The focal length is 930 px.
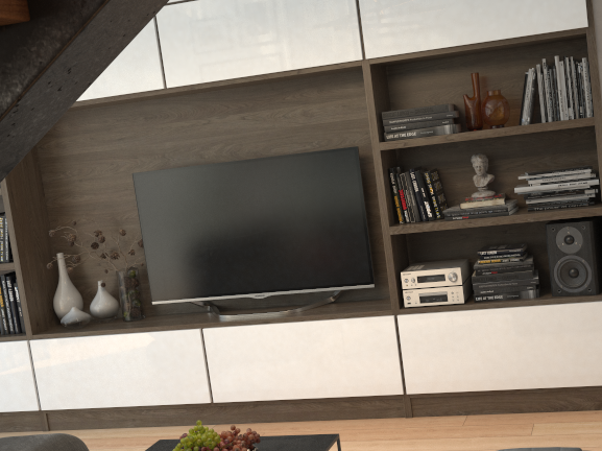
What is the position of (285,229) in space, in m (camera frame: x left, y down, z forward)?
(0.08, 0.02, 4.64)

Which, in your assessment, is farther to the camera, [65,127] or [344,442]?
[65,127]

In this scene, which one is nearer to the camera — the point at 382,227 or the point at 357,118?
the point at 382,227

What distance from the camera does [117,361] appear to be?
482cm

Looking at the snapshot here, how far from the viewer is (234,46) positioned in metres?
4.39

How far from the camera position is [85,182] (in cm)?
513

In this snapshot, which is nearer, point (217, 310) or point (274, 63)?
point (274, 63)

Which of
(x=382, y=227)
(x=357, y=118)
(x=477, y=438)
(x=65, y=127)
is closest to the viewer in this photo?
(x=477, y=438)

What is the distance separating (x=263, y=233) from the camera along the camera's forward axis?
4.68 metres

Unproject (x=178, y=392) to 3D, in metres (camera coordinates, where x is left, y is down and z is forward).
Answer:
(0.62, 0.84, 4.73)

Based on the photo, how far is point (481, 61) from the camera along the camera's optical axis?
435 centimetres

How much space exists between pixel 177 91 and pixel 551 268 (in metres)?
1.96

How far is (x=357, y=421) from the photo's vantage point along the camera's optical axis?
4.44m

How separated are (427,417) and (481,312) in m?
0.59

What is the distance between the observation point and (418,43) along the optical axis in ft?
13.5

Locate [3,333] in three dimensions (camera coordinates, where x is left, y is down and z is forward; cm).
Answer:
(160, 59, 513)

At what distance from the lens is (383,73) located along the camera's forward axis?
175 inches

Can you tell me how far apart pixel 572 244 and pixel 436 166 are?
31.2 inches

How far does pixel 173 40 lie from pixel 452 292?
70.2 inches

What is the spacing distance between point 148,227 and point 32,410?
3.86ft

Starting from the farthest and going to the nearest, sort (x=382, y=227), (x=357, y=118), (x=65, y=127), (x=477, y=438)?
(x=65, y=127) > (x=357, y=118) > (x=382, y=227) > (x=477, y=438)

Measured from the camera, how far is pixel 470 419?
423 cm

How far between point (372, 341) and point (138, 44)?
1.82 metres
